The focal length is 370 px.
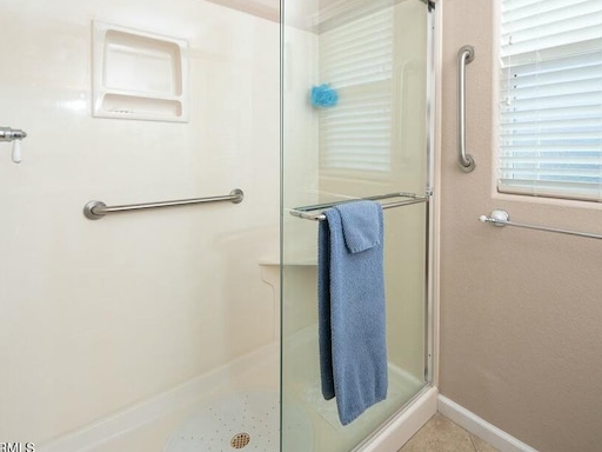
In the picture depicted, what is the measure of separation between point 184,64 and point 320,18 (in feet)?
2.33

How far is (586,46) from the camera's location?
3.51ft

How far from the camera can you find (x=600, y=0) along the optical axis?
103cm

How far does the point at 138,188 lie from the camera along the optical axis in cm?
153

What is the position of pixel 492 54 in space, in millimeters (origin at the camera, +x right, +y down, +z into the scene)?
(689, -616, 1281)

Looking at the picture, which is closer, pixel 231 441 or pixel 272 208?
pixel 231 441

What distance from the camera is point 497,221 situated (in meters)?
1.29

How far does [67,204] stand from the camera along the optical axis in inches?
54.0

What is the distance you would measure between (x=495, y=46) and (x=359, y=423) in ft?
4.70

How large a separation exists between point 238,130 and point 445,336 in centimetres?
134

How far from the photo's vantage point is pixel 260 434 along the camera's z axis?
150cm

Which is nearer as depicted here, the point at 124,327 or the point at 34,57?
the point at 34,57

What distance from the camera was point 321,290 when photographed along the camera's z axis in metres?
1.07

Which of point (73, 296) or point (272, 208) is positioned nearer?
point (73, 296)

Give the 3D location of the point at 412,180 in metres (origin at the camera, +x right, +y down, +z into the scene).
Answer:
(0.45, -0.18, 1.45)

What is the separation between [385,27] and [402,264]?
2.89 feet

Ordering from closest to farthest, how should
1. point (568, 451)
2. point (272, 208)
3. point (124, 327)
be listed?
point (568, 451)
point (124, 327)
point (272, 208)

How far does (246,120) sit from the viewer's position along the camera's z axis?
1808mm

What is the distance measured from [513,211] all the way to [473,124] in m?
0.36

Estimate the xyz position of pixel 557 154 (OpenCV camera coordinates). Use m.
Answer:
(0.85, -0.24, 1.17)

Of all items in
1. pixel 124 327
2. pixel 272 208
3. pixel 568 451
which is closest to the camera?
pixel 568 451

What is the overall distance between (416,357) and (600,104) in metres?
1.15

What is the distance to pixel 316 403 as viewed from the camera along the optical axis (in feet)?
3.83
